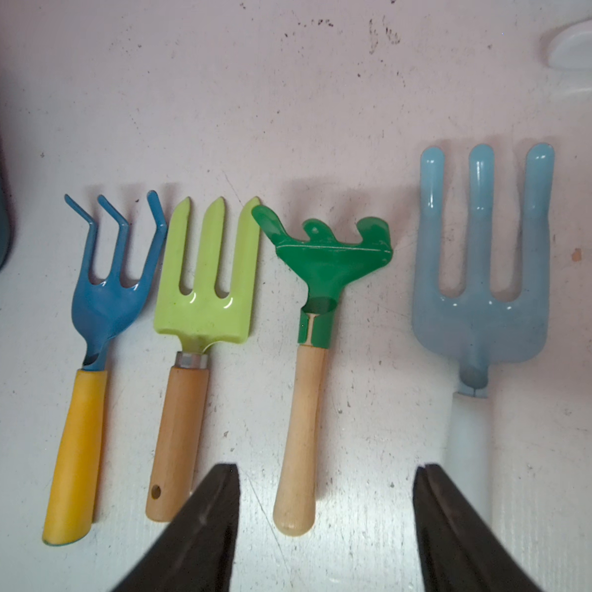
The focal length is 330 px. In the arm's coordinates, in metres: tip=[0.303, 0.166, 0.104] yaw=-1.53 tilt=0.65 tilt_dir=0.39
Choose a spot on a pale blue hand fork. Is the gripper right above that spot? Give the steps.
Pale blue hand fork: pixel (478, 329)
Spot straight below the gripper: (379, 417)
Error right in the picture ≈ 0.052 m
Error up in the picture ≈ 0.045 m
Picture right, in the arm's axes = (cos(yaw), sin(yaw)) = (cos(-1.53), sin(-1.53)) = (0.041, -0.999)
Picture up, in the arm's axes = (-sin(yaw), cos(yaw)) = (0.999, 0.041)
Move = error right * picture right + error up * picture up = 0.052 * (0.041, -0.999) + 0.045 * (0.999, 0.041) = (0.047, -0.050) m
Goal = tip + move = (0.303, 0.166) + (0.047, -0.050) = (0.350, 0.116) m
Length of the move = sqrt(0.047^2 + (-0.050)^2) = 0.069 m
Lined up (within 0.02 m)? 0.069 >= 0.02, so no
